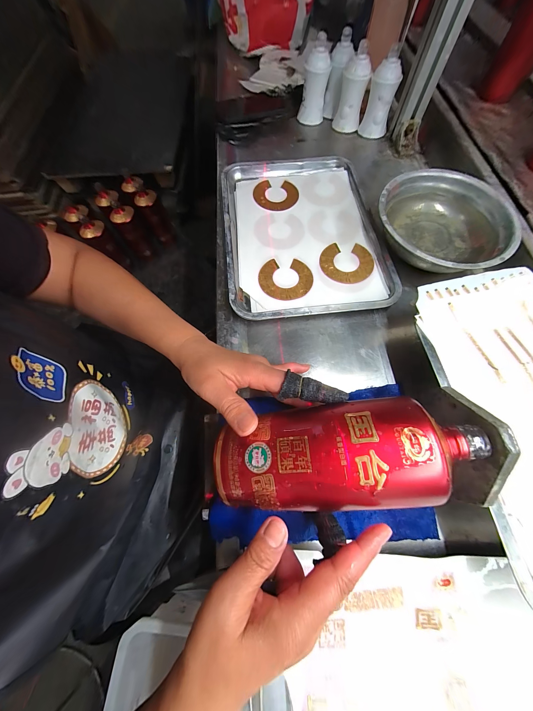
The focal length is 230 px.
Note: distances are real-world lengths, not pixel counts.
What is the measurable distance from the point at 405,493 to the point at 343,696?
0.676 feet

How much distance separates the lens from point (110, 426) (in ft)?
0.765

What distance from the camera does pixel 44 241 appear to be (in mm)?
243

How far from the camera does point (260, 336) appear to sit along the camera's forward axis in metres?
0.337

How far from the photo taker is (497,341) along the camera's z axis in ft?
0.908

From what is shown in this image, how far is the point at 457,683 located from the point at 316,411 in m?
0.277

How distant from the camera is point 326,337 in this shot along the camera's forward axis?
338 millimetres

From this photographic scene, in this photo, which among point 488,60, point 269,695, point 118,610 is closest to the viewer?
point 269,695

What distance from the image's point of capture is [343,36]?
0.450 m

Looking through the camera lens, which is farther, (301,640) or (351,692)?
(351,692)

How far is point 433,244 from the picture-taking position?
0.383 metres

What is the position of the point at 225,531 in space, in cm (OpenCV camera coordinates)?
(-3.9, 16.7, 21.9)

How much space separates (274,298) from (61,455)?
0.293m

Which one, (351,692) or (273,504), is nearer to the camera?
(273,504)

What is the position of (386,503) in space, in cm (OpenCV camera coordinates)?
(8.9, 10.9, 17.0)

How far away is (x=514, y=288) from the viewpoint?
293 millimetres

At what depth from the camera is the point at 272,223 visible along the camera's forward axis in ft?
1.361

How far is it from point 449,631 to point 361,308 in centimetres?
34.7

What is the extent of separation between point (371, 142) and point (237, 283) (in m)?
0.480

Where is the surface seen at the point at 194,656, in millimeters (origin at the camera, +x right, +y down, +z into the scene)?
(-44, 183, 141)

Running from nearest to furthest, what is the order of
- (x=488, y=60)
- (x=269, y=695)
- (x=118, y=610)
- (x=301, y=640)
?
(x=301, y=640), (x=269, y=695), (x=118, y=610), (x=488, y=60)

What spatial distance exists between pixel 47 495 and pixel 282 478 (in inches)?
6.53

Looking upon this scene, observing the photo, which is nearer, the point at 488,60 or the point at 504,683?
the point at 504,683
